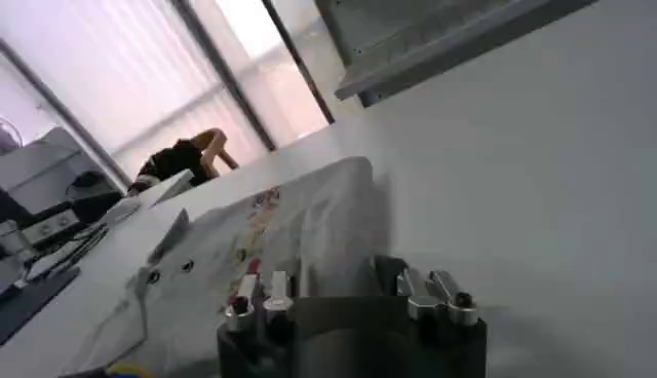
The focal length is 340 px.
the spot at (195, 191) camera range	693 mm
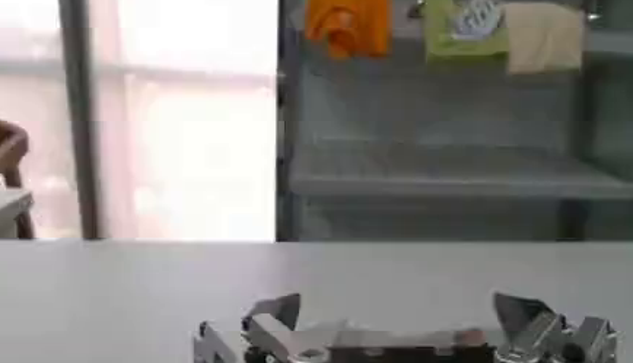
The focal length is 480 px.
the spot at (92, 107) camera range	1712 mm
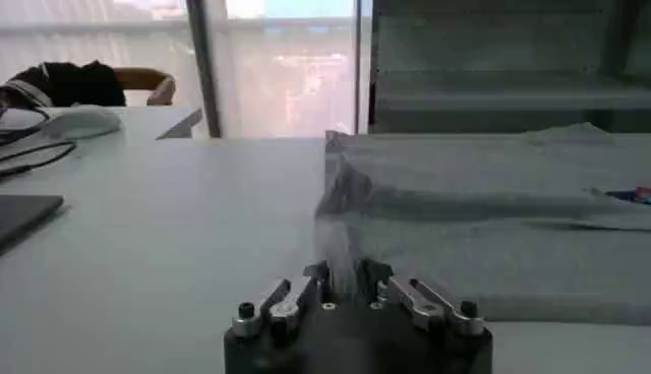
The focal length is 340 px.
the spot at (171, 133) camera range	530 mm
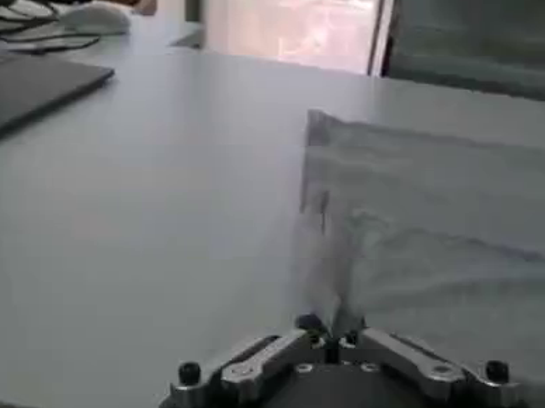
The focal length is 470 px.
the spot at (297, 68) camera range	658 mm
